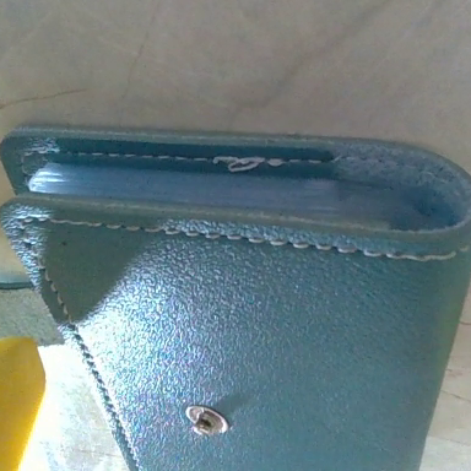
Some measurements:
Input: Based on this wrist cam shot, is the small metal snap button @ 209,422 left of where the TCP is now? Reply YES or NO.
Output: YES.
